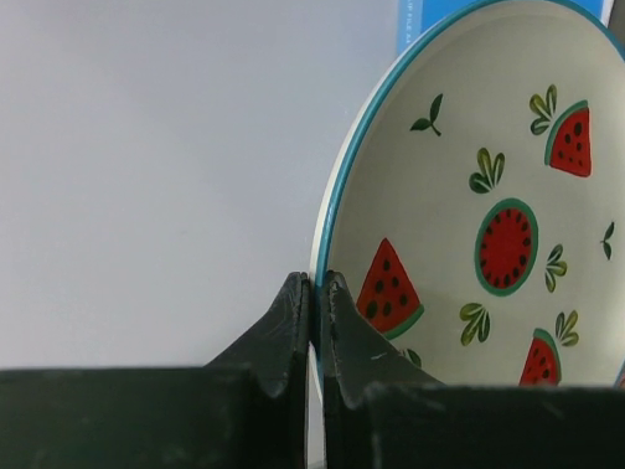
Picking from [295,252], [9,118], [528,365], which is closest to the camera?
[528,365]

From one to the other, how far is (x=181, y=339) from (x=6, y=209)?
24.2 cm

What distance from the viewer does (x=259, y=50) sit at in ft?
1.65

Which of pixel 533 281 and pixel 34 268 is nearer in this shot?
pixel 533 281

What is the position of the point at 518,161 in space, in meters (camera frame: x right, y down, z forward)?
(0.081, -0.029, 0.189)

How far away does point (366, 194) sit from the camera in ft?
0.50

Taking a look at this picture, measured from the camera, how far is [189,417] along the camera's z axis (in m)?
0.03

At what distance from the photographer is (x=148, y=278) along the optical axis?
542mm

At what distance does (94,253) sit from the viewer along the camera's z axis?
50.5 centimetres

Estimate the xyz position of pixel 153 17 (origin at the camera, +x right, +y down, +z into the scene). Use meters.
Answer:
(-0.150, -0.203, 0.448)

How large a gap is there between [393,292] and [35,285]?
0.45 metres

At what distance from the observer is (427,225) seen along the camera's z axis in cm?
17.0

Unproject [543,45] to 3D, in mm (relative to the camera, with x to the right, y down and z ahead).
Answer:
(86, -70, 177)

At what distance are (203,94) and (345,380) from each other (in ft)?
1.53

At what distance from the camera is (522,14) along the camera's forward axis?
0.547ft

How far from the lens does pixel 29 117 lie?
0.43 meters

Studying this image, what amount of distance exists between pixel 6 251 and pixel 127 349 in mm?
172

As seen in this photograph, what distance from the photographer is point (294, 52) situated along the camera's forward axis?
51.9cm

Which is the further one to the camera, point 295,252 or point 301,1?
point 295,252

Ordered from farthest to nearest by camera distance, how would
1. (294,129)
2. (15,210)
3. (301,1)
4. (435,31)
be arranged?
(294,129) → (301,1) → (15,210) → (435,31)

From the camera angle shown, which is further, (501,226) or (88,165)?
(88,165)

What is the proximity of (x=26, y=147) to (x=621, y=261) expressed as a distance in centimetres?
47.1

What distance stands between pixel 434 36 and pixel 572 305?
0.477ft
